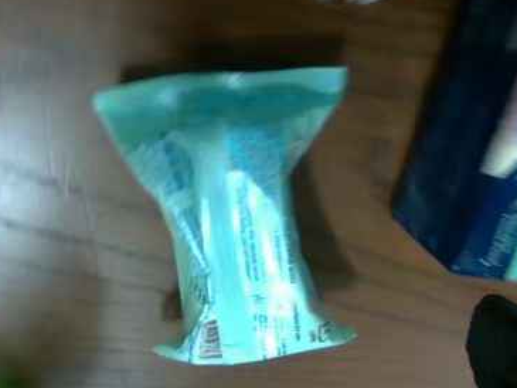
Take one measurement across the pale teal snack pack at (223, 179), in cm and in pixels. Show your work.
Actual span ≈ 11.1 cm
Opposite edges: (219, 74), (232, 362)
Span in the image = sqrt((232 - 219)^2 + (362 - 74)^2) = 288 px
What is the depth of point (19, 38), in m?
0.163
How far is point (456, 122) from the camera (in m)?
0.166
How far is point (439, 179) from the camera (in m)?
0.170
